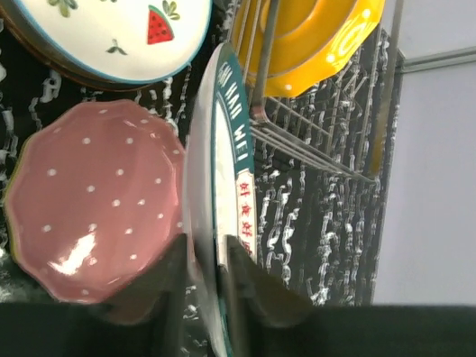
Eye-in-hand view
Q1. Which half of the picture (left or right) would you mask so that the part of the yellow plate at (330, 9) disappears?
A1. right

Q2. If you faced the camera, which of your ears, left or right, would be nearer to the pink dotted plate at (93, 196)?
A2. right

Q3. If this photo were mirrored left to right, would the part of the yellow plate at (330, 9) end up on the right half?
A3. no

